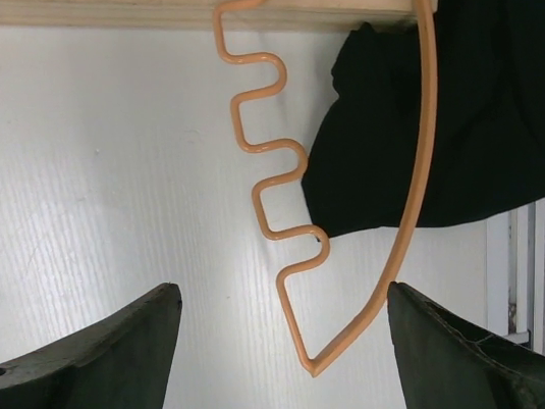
What forward distance along the approach axis separates the fingertips from the black garment located at (539, 51)? Tell me briefly.
193mm or so.
Looking at the gripper, is the black garment located at (539, 51) off to its left or its right? Answer in a sentence.
Pretty sure it's right.
